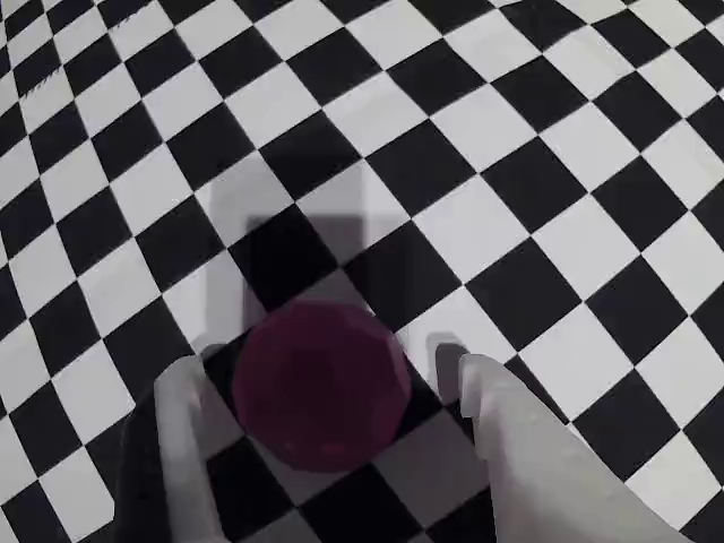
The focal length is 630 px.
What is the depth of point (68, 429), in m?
0.132
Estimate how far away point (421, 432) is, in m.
0.132
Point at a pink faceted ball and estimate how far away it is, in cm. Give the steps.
Pixel: (320, 387)
Edge pixels: (242, 353), (400, 418)
Size in the image = √((400 - 242)² + (418 - 353)²) = 171 px
Physical size ≈ 3.1 cm
Depth = focal length · physical size / size in the image = 630 · 3.1 / 171 = 11.4 cm
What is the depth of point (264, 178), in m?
0.153
